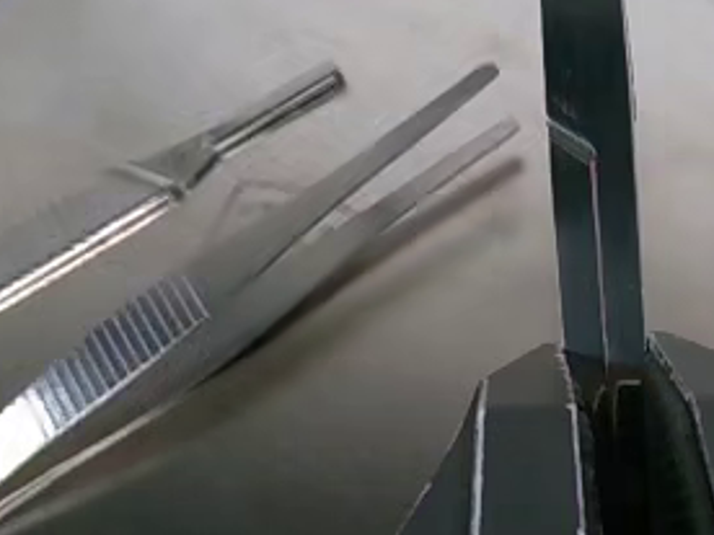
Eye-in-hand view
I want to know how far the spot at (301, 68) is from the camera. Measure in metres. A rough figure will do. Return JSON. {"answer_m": 0.17}
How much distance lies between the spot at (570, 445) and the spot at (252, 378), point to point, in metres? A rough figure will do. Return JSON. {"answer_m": 0.08}
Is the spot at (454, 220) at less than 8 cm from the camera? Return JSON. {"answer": false}
